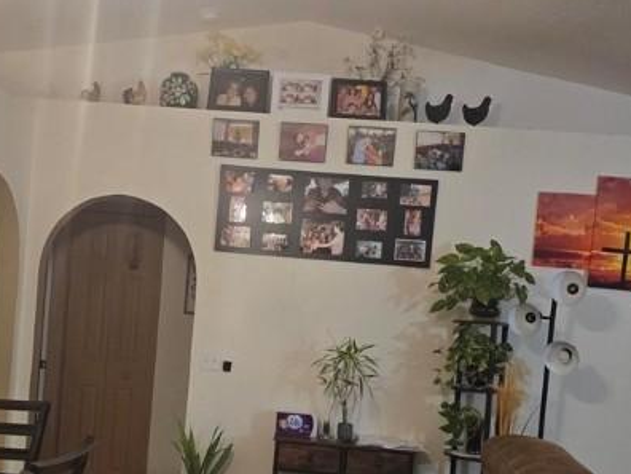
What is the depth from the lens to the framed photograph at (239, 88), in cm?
446.1
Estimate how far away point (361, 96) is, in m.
4.43
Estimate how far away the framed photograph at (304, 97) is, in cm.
443.8
